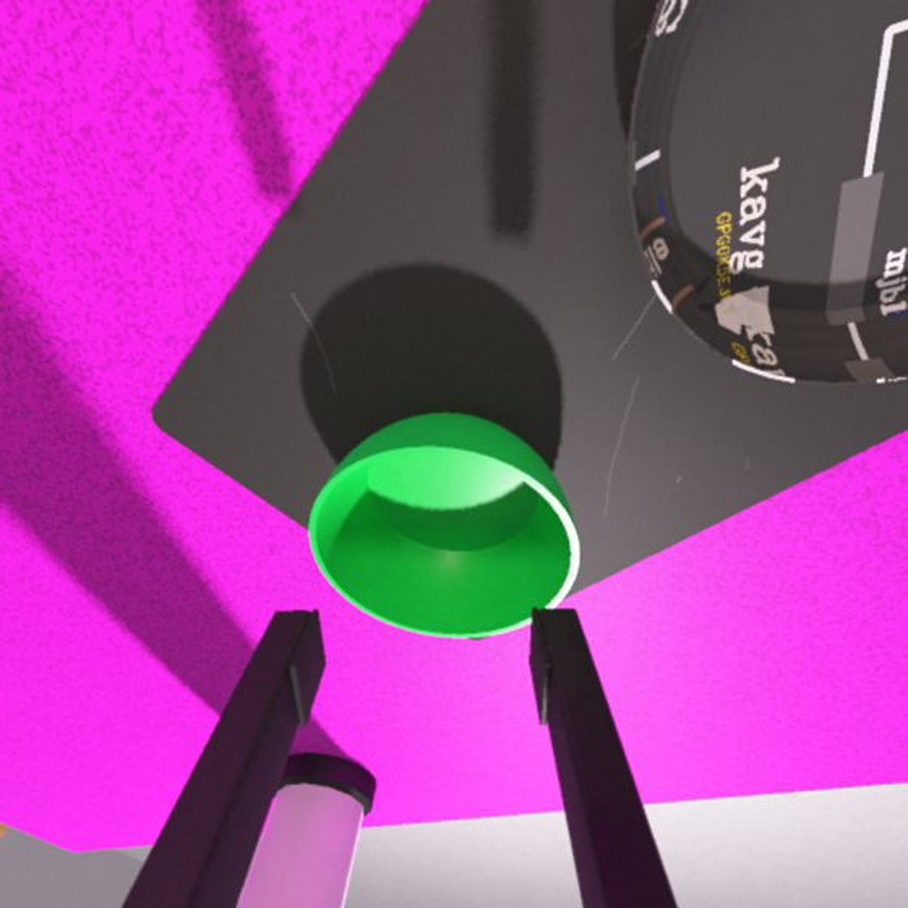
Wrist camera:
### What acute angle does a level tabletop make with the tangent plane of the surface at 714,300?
Around 46°

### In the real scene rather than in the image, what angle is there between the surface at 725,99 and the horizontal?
Around 0°

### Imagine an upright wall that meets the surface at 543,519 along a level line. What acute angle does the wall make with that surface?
Around 26°

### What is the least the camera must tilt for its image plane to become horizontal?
Around 36°

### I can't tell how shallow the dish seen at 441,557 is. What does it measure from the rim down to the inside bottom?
Around 4 cm

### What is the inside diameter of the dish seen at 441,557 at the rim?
Around 10 cm

